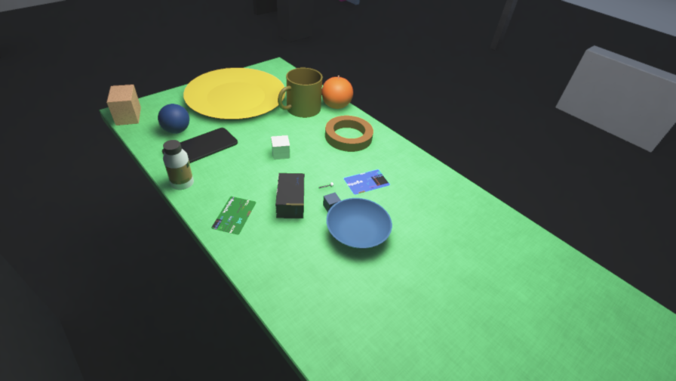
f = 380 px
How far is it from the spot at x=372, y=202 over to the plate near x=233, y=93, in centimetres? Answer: approx. 53.0 centimeters
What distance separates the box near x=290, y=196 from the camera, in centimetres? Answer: approx. 70.9 centimeters
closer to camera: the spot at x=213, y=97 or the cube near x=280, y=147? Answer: the cube near x=280, y=147
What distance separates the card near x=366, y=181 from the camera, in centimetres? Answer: approx. 80.9 centimeters
